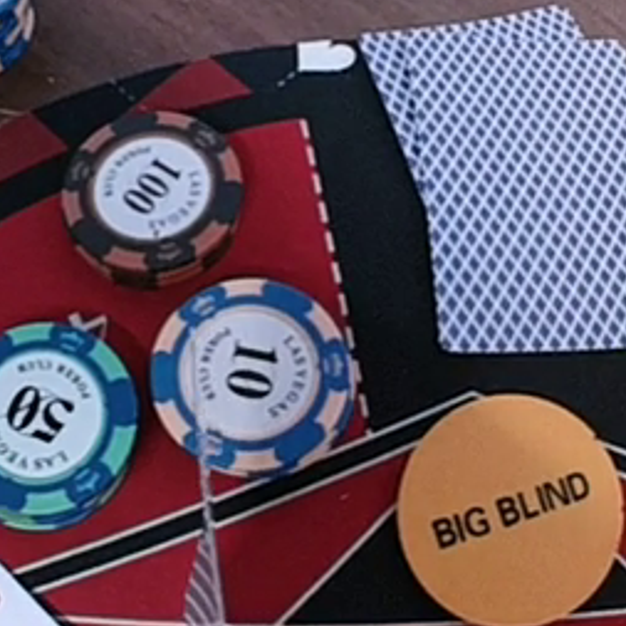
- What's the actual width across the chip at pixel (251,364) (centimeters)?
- 4.0 cm.
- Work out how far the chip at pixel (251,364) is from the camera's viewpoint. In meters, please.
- 0.167 m.
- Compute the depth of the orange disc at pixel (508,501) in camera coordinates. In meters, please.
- 0.160 m.
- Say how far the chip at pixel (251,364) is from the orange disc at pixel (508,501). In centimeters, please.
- 5.9 cm.
